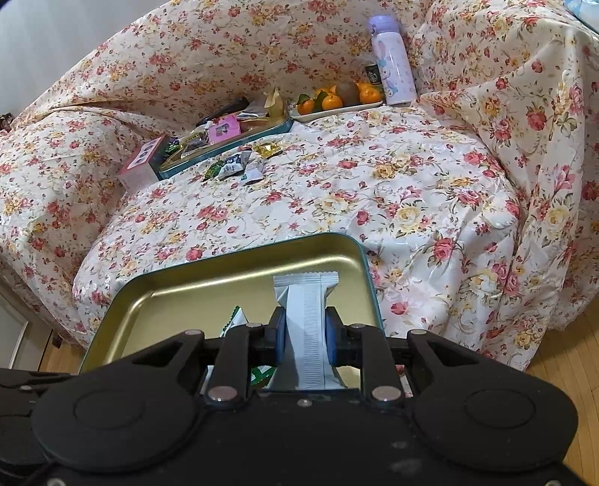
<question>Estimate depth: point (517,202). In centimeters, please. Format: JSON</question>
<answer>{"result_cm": 23.8}</answer>
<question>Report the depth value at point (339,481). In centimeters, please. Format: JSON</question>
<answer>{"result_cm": 3.4}</answer>
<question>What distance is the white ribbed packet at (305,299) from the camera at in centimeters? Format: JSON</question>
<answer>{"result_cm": 13.9}</answer>
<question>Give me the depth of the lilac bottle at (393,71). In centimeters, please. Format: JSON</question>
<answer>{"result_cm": 43.0}</answer>
